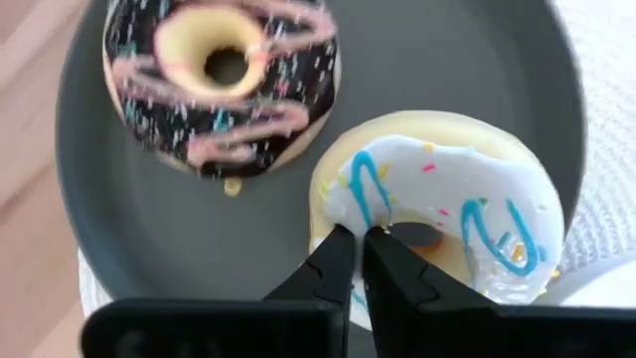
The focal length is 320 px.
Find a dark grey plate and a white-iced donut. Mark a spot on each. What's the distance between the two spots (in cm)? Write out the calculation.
Dark grey plate: pixel (464, 56), depth ≈ 13.5 cm
White-iced donut: pixel (429, 168), depth ≈ 9.6 cm
Difference in the image plane ≈ 5.7 cm
Depth difference = 13.5 - 9.6 = 3.9 cm
Straight-line distance = √(difference in the image plane² + depth difference²) = √(5.7² + 3.9²) = 6.9 cm
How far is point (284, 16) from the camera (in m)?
0.109
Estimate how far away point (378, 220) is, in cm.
10.4
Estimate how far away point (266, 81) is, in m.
0.111
